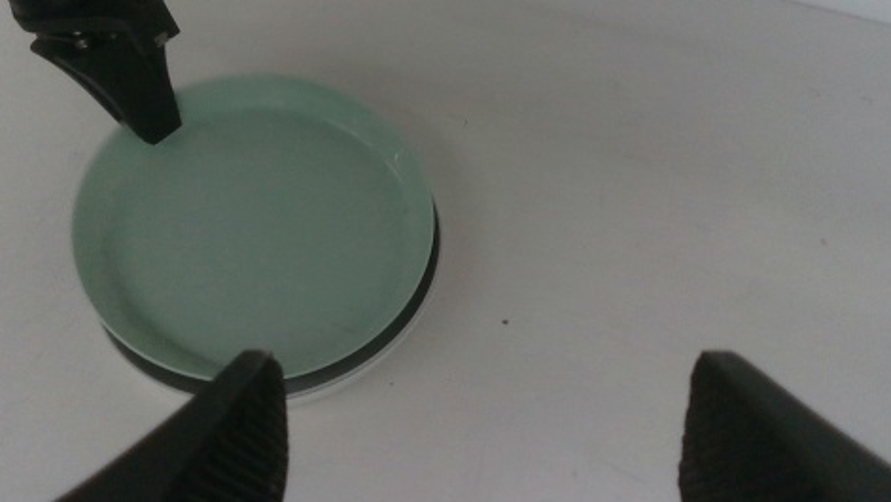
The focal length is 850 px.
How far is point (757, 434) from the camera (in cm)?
9.3
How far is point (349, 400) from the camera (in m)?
0.427
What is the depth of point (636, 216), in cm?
49.9
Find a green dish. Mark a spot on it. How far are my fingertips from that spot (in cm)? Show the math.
Where the fingertips would meet: pixel (488, 406), depth ≈ 11.9 cm
Green dish: pixel (254, 237), depth ≈ 48.5 cm
Ahead = object depth − fingertip depth = 48.5 − 11.9 = 36.6 cm
Right of the fingertips ≈ -11.3 cm
Down from the fingertips ≈ 0.2 cm
Straight-line distance = √(ahead² + right² + down²) = √(36.6² + (-11.3)² + 0.2²) = 38.3 cm
